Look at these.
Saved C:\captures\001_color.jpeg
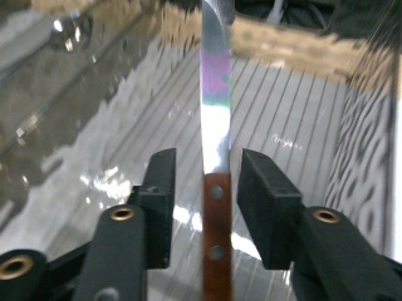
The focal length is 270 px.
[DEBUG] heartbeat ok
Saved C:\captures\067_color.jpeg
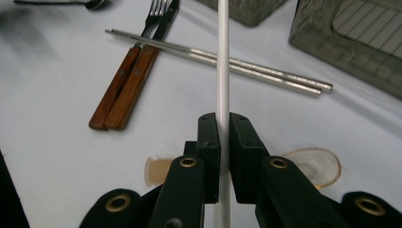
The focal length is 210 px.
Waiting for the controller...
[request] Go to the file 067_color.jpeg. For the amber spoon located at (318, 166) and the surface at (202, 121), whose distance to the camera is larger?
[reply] the amber spoon located at (318, 166)
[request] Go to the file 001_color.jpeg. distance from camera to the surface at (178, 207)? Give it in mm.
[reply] 179mm
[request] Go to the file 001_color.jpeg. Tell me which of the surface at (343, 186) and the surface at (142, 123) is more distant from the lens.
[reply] the surface at (142, 123)
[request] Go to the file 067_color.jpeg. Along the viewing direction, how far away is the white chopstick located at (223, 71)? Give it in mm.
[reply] 104mm
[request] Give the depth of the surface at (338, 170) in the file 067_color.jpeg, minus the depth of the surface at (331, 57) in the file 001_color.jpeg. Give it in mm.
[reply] -103mm
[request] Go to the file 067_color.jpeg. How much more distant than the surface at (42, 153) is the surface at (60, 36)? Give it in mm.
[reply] 86mm
